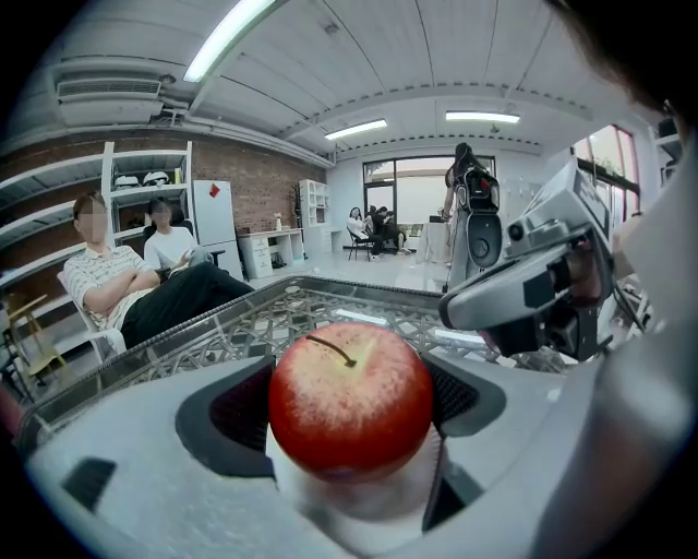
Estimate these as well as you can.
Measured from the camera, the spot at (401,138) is 318.5 centimeters away.
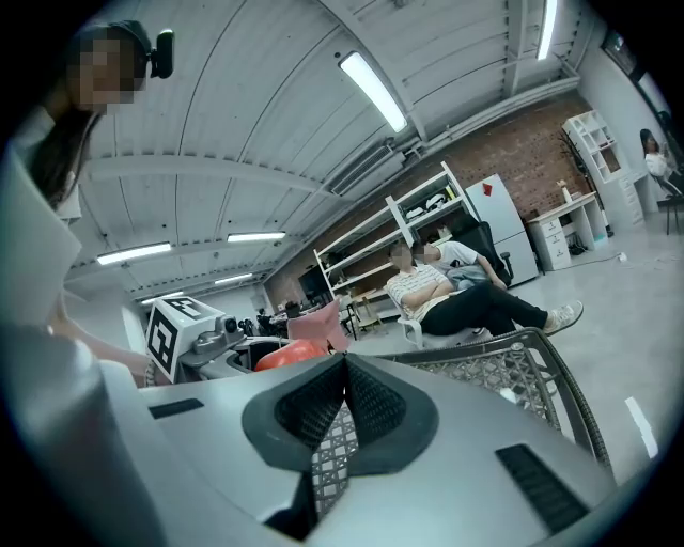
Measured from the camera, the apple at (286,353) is 14.2 centimeters away.
